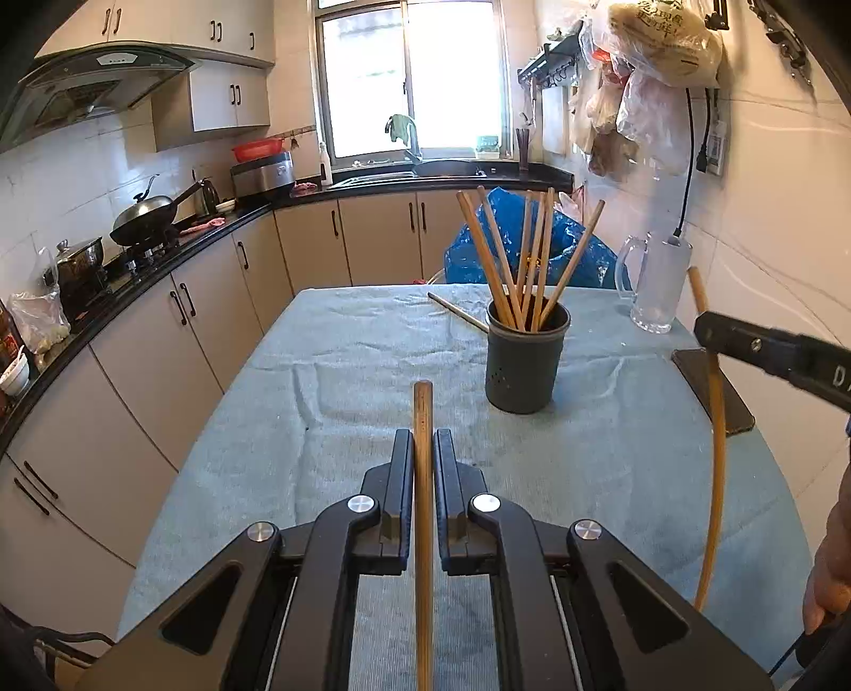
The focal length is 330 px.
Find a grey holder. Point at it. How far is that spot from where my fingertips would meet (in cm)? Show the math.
Where the fingertips would meet: pixel (423, 439), depth: about 13.1 cm
Grey holder: pixel (524, 362), depth: about 29.0 cm
Forward = object depth - fingertip depth = 29.0 - 13.1 = 15.9 cm
Right of the fingertips: about 9.2 cm
Down from the fingertips: about -2.8 cm
Total distance = sqrt(forward^2 + right^2 + down^2) = sqrt(15.9^2 + 9.2^2 + (-2.8)^2) = 18.6 cm
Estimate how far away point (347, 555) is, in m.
0.062
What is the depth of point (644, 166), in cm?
63.2
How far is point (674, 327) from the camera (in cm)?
44.2
